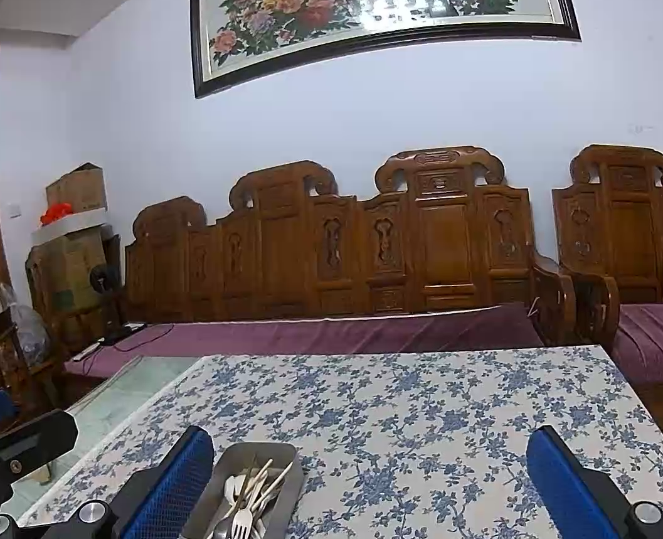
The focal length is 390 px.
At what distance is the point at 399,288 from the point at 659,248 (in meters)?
1.132

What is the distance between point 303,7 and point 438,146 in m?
0.940

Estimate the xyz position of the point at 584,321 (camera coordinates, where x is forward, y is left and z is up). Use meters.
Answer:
(0.954, -0.739, -0.133)

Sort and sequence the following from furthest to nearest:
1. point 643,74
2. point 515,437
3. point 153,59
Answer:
point 153,59 > point 643,74 > point 515,437

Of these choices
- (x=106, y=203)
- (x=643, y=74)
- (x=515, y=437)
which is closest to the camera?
(x=515, y=437)

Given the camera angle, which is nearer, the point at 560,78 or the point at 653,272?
the point at 653,272

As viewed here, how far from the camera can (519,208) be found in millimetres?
1387

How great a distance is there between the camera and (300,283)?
5.519 ft

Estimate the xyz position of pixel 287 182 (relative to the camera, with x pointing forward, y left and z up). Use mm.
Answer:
(1702, 199, 393)

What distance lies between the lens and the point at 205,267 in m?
1.864

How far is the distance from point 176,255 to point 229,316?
46.5cm

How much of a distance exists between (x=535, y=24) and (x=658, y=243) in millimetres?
1053

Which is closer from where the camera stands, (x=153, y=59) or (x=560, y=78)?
(x=560, y=78)

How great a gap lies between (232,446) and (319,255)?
1164mm

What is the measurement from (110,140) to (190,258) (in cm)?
102.4

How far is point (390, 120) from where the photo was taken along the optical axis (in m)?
1.535

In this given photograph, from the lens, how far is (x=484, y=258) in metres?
1.429

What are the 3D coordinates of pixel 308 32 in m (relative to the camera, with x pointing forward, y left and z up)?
(1.549, 0.132, 1.105)

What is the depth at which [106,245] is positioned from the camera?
2.135 meters

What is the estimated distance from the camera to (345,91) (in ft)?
5.147

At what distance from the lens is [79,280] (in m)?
1.823

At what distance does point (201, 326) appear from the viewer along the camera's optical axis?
1772mm
